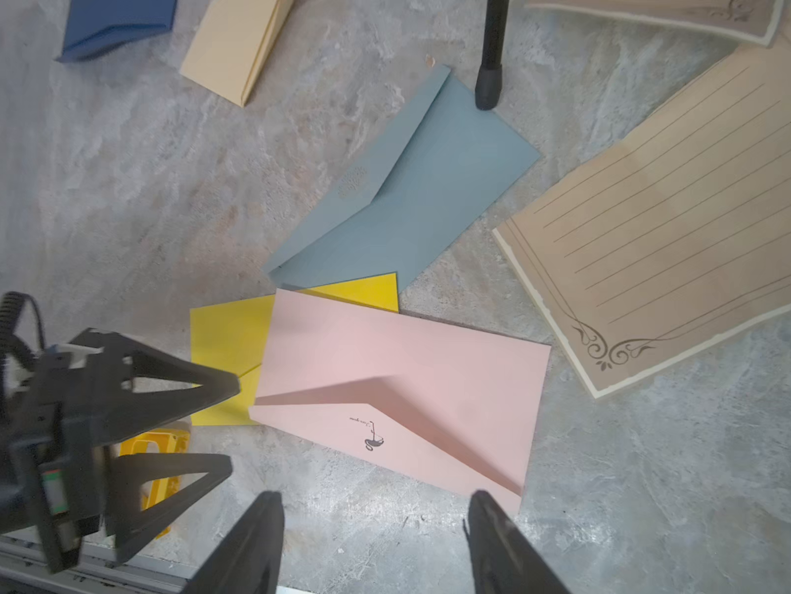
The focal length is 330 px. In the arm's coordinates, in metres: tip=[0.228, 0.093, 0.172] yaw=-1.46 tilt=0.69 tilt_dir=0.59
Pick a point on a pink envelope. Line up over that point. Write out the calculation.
Pink envelope: pixel (400, 369)
Spot straight below the gripper: (451, 418)
Error right in the image ≈ -0.039 m
Error up in the image ≈ 0.032 m
Image right, in the arm's axes = (cos(yaw), sin(yaw)) = (cos(-1.46), sin(-1.46)) = (0.111, -0.994)
Image up, in the arm's axes = (-sin(yaw), cos(yaw)) = (0.994, 0.111)
Move = error right × image right + error up × image up = -0.039 × (0.111, -0.994) + 0.032 × (0.994, 0.111) = (0.027, 0.042) m
New position = tip + move = (0.228, 0.093) + (0.027, 0.042) = (0.255, 0.135) m
Distance to move = √(0.027² + 0.042²) = 0.050 m
Lined up before the move (within 0.02 m)? 0.050 ≥ 0.02, so no
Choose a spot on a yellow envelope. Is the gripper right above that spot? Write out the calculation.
Yellow envelope: pixel (224, 354)
Spot straight below the gripper: (451, 418)
Error right in the image ≈ -0.216 m
Error up in the image ≈ 0.044 m
Image right, in the arm's axes = (cos(yaw), sin(yaw)) = (cos(-1.46), sin(-1.46)) = (0.111, -0.994)
Image up, in the arm's axes = (-sin(yaw), cos(yaw)) = (0.994, 0.111)
Move = error right × image right + error up × image up = -0.216 × (0.111, -0.994) + 0.044 × (0.994, 0.111) = (0.020, 0.220) m
New position = tip + move = (0.228, 0.093) + (0.020, 0.220) = (0.248, 0.313) m
Distance to move = √(0.020² + 0.220²) = 0.221 m
Lined up (within 0.02 m)? 0.221 ≥ 0.02, so no
